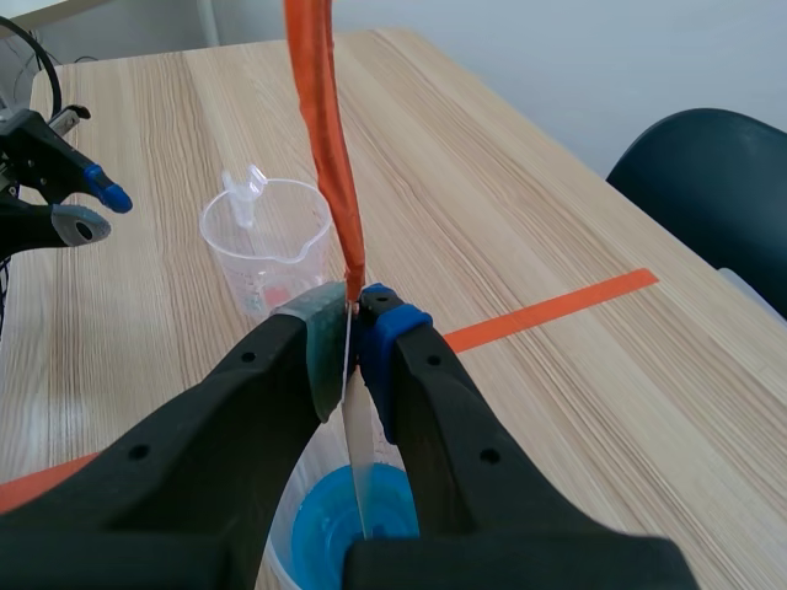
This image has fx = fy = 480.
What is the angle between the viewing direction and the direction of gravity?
42 degrees
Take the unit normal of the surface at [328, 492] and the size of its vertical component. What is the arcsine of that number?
65 degrees
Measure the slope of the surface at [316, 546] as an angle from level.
22 degrees
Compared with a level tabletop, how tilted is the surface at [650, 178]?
73 degrees
